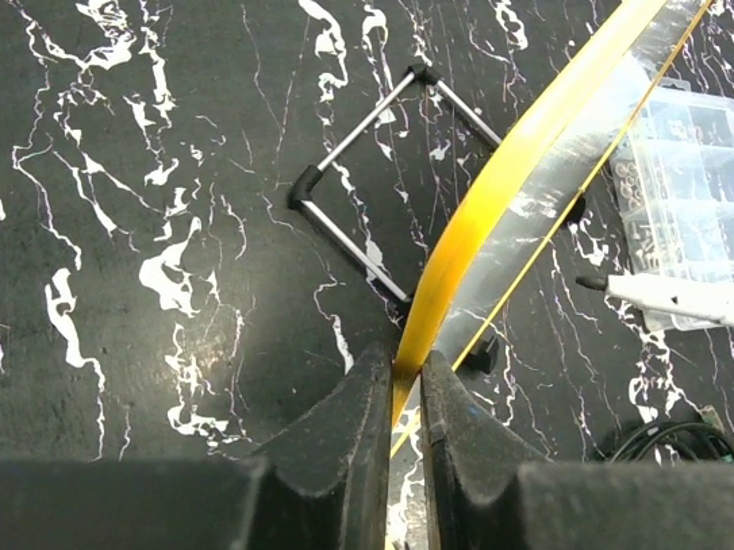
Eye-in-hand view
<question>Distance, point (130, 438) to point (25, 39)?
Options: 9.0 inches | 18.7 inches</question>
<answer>9.0 inches</answer>
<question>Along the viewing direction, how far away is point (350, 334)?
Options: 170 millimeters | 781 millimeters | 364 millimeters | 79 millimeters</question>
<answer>364 millimeters</answer>
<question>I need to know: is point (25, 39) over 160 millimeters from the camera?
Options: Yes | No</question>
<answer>Yes</answer>
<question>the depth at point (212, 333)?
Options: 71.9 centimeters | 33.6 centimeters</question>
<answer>33.6 centimeters</answer>
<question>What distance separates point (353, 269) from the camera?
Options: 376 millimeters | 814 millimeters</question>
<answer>376 millimeters</answer>
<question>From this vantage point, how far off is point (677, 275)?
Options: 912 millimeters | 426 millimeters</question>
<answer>426 millimeters</answer>
